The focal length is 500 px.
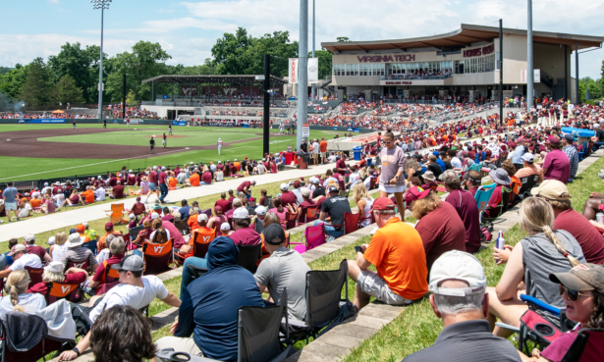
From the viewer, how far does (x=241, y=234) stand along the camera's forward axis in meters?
7.44

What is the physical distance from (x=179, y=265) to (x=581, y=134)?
15214mm

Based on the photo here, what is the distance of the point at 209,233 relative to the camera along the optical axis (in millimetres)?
9277

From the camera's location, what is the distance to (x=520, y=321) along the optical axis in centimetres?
405

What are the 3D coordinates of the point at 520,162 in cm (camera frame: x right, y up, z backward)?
(596, 51, -1356)

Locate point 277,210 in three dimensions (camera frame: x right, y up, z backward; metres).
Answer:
(-0.58, -0.70, -11.81)

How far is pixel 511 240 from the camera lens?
8046 mm

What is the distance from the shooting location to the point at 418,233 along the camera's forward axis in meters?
5.45

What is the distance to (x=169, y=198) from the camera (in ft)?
69.9

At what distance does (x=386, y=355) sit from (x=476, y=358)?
235 cm

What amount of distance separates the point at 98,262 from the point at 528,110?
38391 mm

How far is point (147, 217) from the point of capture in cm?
1232

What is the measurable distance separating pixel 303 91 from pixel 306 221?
56.3 feet

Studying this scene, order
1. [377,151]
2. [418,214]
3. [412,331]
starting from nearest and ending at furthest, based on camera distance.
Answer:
1. [412,331]
2. [418,214]
3. [377,151]

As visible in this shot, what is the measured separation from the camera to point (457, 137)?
125 ft

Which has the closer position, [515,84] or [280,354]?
[280,354]

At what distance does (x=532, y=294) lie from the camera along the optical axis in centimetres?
415

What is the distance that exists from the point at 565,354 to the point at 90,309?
523 centimetres

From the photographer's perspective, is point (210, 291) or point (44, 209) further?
point (44, 209)

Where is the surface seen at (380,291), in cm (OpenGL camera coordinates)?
(86, -122, -545)

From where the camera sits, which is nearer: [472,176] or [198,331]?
[198,331]

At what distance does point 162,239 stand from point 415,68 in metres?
74.0

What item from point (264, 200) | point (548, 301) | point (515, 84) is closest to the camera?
point (548, 301)
